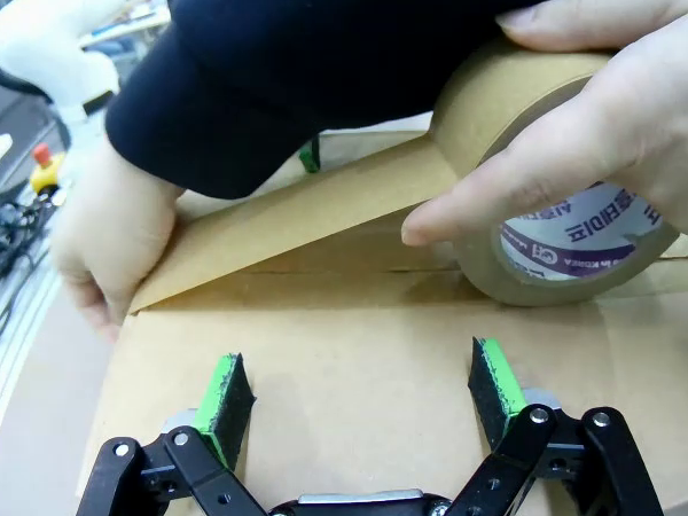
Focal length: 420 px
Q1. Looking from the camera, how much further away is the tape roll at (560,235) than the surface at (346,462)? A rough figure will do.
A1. 2 cm

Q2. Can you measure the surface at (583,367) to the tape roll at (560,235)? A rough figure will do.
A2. 5 cm

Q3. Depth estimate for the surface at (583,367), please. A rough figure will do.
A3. 14 cm

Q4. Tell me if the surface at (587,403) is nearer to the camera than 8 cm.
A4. No

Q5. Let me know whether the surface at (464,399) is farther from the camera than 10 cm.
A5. Yes

